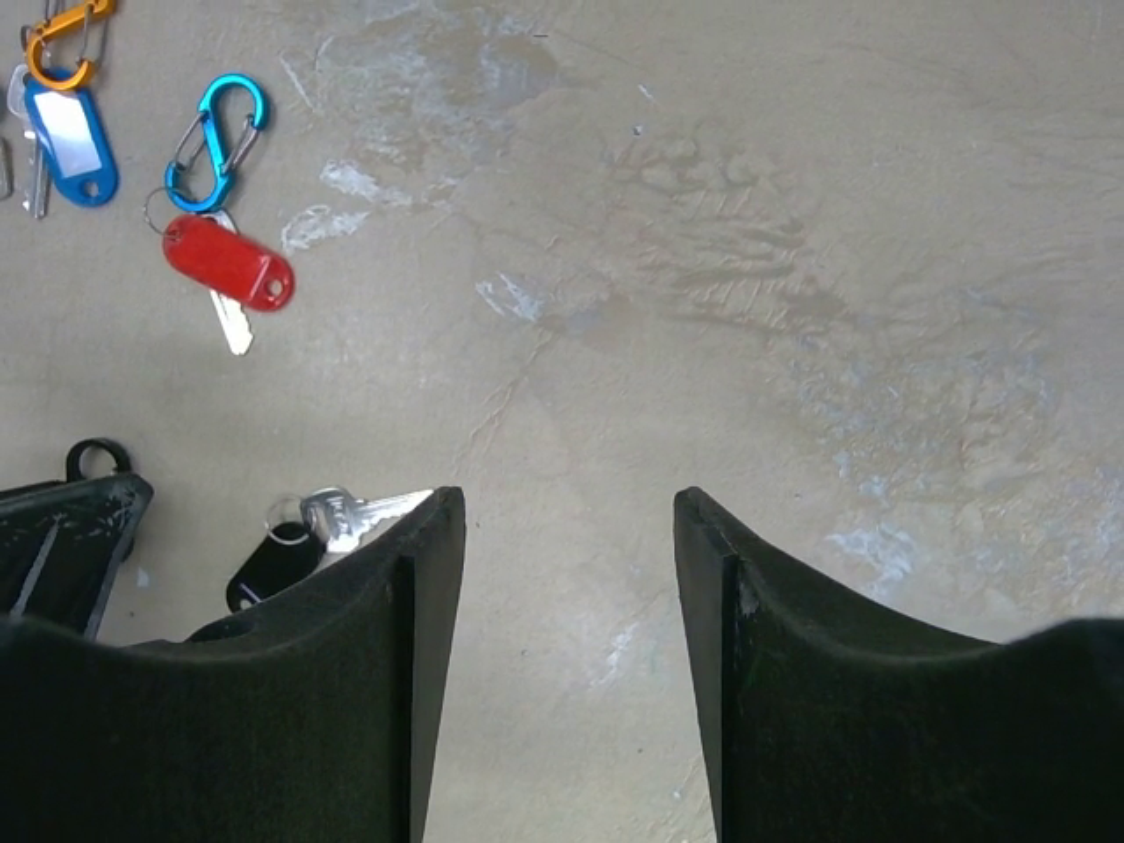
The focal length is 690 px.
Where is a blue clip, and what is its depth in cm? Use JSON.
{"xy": [223, 165], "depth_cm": 24.1}
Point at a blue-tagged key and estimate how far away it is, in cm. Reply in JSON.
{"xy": [64, 118], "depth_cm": 24.6}
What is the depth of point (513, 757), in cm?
26.6
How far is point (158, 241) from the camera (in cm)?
25.2
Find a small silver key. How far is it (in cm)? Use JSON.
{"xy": [232, 317], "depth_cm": 25.4}
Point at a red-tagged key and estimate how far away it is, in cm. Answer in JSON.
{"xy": [208, 253], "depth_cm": 24.7}
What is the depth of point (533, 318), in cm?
24.7
